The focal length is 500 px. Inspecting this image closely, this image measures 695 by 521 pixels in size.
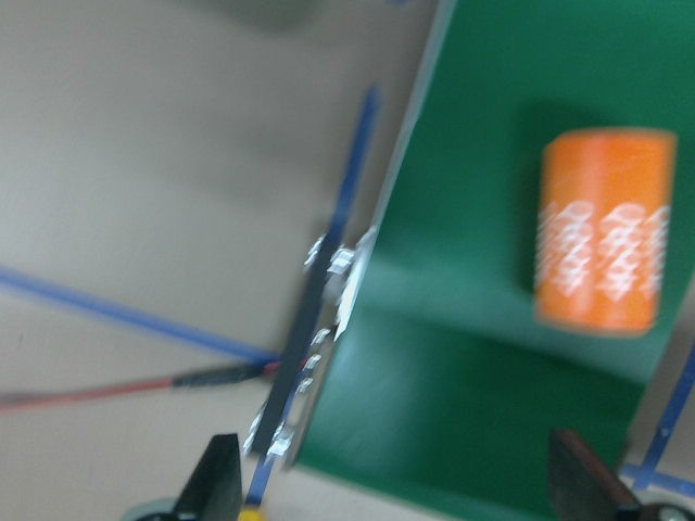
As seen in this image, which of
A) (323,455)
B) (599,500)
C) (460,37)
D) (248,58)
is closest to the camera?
(599,500)

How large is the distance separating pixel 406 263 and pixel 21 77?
25.9 centimetres

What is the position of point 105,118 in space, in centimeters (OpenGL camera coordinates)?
(-14.8, 8.7, -30.5)

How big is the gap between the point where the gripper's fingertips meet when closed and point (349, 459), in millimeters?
106

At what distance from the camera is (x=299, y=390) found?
0.865 feet

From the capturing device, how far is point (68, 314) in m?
0.32

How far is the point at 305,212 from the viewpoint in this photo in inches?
12.18

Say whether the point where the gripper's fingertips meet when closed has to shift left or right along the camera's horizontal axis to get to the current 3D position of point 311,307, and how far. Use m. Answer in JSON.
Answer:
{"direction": "left", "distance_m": 0.033}

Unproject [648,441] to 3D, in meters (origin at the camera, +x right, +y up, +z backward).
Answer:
(0.192, -0.115, -0.323)

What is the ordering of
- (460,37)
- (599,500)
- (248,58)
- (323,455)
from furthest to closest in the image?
(248,58)
(323,455)
(460,37)
(599,500)

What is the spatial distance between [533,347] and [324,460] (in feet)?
0.39

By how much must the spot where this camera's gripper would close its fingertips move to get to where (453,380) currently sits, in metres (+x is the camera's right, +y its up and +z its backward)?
(0.038, -0.001, -0.088)

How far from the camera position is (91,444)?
0.33m

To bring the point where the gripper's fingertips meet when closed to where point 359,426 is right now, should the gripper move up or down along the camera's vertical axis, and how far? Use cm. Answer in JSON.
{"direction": "down", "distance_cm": 2.5}

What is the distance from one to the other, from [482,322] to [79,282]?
24.8cm

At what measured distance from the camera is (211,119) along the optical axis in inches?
11.95

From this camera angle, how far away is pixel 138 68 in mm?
301

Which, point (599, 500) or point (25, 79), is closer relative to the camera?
point (599, 500)

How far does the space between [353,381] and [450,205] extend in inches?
3.85

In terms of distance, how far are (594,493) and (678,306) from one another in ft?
0.53

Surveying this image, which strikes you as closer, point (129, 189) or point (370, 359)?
point (370, 359)

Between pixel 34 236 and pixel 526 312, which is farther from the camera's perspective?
pixel 34 236

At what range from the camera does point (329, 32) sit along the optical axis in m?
0.29

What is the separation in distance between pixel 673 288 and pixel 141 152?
0.982ft

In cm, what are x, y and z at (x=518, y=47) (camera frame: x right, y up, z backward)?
(7.6, 9.8, -22.8)

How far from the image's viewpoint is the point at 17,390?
32.9cm

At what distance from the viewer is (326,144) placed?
30.4 centimetres
